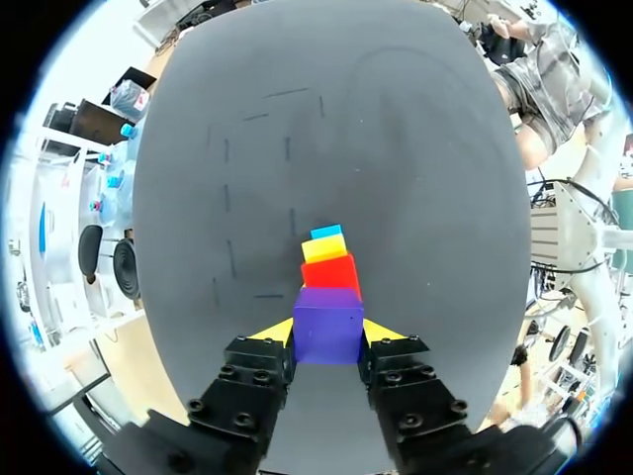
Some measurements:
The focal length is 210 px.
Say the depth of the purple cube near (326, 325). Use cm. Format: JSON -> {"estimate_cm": 9.6}
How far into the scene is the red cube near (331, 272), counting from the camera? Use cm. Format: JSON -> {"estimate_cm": 13.9}
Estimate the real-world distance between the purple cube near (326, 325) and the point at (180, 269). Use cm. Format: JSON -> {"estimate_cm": 25.8}
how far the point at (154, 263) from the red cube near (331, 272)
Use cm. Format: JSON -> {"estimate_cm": 29.7}
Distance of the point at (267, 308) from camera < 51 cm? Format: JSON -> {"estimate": true}
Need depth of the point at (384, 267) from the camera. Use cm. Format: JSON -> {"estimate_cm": 23.3}
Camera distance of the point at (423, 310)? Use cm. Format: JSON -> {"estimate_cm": 23.2}
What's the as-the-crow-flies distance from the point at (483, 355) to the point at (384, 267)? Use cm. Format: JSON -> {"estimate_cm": 24.7}
